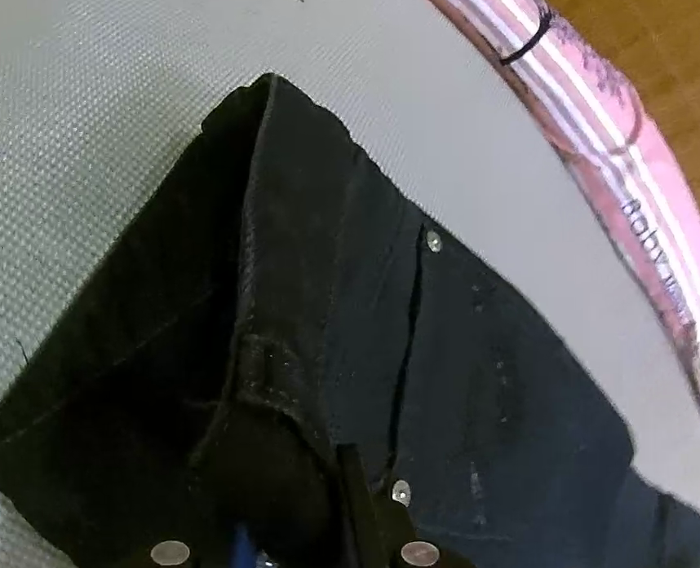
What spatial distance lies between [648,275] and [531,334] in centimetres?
32.3

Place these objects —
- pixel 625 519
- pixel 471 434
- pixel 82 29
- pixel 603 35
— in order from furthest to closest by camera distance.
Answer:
pixel 603 35 → pixel 625 519 → pixel 471 434 → pixel 82 29

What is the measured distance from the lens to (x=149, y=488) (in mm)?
132

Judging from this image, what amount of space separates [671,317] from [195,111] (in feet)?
1.96

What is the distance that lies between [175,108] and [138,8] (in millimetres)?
68

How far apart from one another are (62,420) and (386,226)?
0.17 m

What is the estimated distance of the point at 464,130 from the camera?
0.35 meters

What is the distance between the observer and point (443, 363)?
235mm

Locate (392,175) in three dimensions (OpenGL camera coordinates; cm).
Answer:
(2.5, 6.2, -28.3)

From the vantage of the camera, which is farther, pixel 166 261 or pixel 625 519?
pixel 625 519

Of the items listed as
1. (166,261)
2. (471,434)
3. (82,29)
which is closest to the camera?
(166,261)

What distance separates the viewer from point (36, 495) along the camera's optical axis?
113 mm

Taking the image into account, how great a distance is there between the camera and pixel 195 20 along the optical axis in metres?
0.23

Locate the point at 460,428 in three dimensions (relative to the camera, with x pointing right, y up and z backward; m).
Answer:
(0.054, -0.068, -0.230)

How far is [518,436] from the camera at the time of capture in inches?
10.26

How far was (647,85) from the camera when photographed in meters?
0.54

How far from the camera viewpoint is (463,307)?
26.0 centimetres

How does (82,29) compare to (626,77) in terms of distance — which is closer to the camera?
(82,29)

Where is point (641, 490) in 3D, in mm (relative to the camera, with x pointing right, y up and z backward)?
(276, -181, -380)

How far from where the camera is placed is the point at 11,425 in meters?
0.11

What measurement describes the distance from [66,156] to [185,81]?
0.07 m

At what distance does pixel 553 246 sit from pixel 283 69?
10.11 inches

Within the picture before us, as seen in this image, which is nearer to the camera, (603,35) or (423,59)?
(423,59)
